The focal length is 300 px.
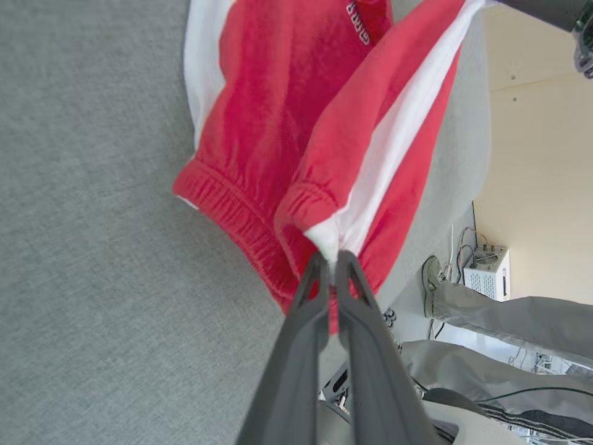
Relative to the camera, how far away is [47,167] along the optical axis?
5.20 inches

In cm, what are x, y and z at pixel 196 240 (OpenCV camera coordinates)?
(-5.5, 1.0, 17.2)

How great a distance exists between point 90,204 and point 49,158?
0.077 ft

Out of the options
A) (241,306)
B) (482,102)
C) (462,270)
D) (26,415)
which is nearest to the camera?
(26,415)

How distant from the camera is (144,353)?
15.5cm

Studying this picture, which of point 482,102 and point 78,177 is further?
point 482,102

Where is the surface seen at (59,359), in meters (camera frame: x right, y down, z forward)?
(-0.102, 0.059, 0.132)

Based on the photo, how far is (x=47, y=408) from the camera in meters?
0.129

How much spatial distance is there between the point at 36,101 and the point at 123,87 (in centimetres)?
3.5

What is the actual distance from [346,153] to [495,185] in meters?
1.397

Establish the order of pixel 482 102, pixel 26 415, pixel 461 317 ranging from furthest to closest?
pixel 461 317, pixel 482 102, pixel 26 415

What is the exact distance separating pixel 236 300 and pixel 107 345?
0.226 ft

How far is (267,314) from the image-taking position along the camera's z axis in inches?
8.13

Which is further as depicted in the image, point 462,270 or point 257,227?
point 462,270

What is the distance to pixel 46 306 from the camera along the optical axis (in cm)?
13.0

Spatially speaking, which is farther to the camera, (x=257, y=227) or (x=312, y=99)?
(x=312, y=99)

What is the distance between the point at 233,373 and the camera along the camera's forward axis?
0.191 m

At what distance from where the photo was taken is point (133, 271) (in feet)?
0.498

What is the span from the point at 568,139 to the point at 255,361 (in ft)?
4.397

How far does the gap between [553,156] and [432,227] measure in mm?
1066

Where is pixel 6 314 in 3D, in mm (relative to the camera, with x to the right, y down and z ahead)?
(-114, 36, 122)

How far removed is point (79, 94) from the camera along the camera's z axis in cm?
14.0

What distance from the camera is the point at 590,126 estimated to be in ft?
3.035
